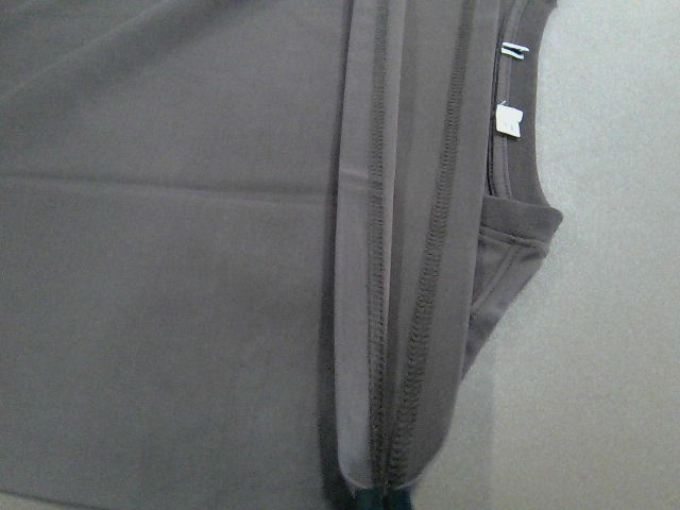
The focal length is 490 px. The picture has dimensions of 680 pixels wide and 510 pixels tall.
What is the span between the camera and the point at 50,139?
0.781ft

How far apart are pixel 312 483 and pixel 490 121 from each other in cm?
18.6

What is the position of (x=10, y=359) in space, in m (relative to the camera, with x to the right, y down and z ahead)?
(-0.126, 0.041, 0.187)

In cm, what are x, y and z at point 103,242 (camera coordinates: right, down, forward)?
(-10.2, -0.5, 21.2)

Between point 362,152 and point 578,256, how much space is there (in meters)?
0.108

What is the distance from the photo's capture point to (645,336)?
0.646ft

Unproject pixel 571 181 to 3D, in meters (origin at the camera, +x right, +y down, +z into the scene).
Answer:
(0.110, -0.034, 0.234)

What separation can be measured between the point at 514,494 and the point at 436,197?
123mm

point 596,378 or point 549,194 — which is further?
point 549,194

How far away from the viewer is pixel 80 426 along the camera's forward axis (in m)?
0.176

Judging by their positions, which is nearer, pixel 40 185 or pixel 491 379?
pixel 491 379

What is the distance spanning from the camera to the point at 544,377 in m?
0.188

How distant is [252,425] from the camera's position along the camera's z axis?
0.579ft

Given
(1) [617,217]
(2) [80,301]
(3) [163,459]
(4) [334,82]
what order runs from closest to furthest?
(3) [163,459], (2) [80,301], (1) [617,217], (4) [334,82]

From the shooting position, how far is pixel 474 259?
0.208m

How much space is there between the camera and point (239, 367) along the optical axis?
0.187 m

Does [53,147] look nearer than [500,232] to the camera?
No

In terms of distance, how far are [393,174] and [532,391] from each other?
0.111m

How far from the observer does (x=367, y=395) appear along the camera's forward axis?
17.8 centimetres

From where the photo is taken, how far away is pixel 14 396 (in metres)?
0.180

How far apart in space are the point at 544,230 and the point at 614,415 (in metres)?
0.079

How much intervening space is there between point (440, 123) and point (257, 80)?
0.099 m

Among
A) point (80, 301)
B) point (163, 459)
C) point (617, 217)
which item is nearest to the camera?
point (163, 459)
